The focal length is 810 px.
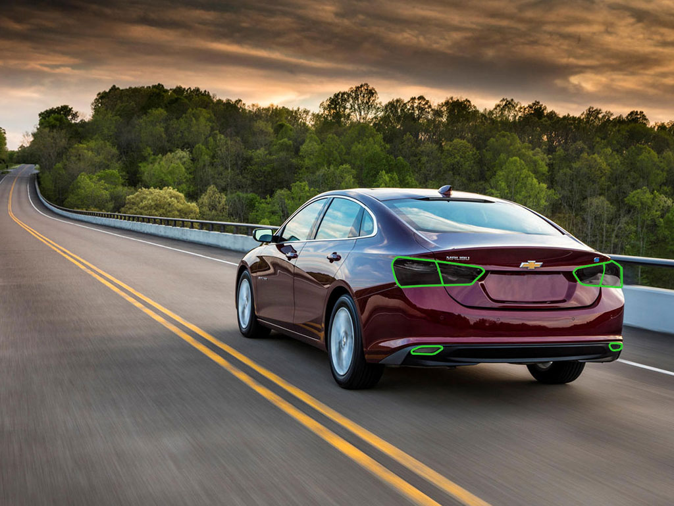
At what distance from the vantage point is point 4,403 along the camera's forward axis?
6.21m

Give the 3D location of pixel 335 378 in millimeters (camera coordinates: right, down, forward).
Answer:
(-14, 1063, 6887)

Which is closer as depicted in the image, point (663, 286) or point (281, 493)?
point (281, 493)

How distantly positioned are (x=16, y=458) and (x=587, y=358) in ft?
13.2

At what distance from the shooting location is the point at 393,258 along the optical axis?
6145mm

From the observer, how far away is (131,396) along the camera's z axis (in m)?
6.48

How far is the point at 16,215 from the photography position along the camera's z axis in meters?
79.1

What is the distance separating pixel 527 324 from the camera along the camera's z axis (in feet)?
19.3

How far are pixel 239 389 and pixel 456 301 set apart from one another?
2.03 m

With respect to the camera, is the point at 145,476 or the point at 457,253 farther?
the point at 457,253

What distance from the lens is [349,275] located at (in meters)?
6.66

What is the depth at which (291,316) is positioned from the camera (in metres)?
7.93

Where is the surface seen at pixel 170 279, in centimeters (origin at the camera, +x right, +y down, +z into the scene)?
(-334, 54, 1638)

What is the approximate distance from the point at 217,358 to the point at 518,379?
9.62ft

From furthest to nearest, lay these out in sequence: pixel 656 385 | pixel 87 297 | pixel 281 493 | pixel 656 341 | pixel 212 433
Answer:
1. pixel 87 297
2. pixel 656 341
3. pixel 656 385
4. pixel 212 433
5. pixel 281 493

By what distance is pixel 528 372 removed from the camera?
7.66 metres

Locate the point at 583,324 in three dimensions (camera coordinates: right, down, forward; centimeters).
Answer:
(183, 53, 605)

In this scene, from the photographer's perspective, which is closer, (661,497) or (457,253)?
(661,497)

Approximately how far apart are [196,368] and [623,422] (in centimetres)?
382

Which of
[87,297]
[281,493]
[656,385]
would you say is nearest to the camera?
[281,493]

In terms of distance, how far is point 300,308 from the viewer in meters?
7.71

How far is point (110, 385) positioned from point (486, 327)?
10.6 ft

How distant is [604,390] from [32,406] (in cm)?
466
